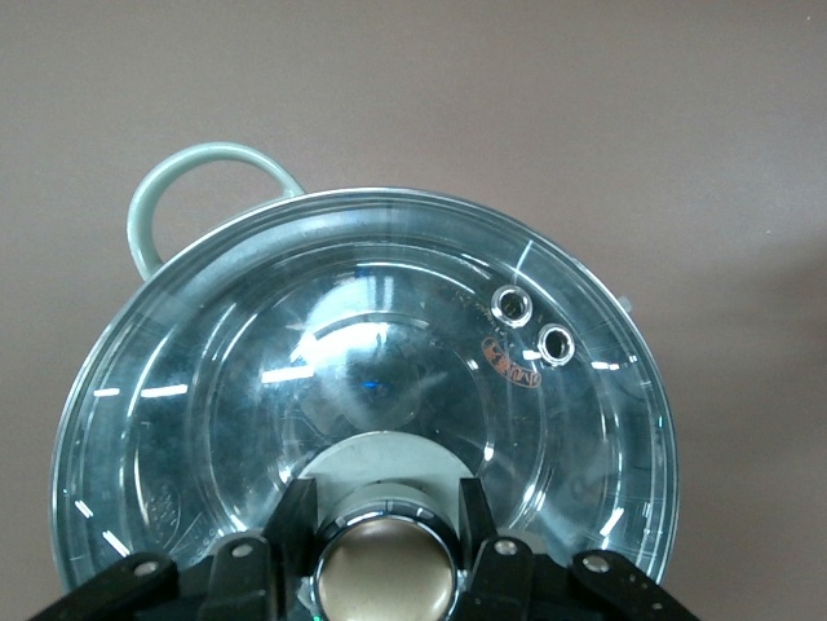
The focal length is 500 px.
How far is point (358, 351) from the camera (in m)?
0.231
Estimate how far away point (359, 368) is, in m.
0.234
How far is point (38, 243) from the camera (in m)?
0.304
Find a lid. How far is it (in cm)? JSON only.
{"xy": [334, 316], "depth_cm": 22.3}
